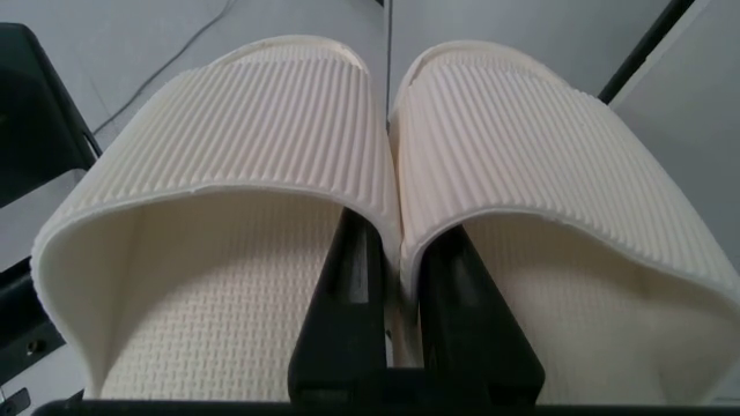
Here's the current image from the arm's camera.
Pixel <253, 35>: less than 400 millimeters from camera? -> no
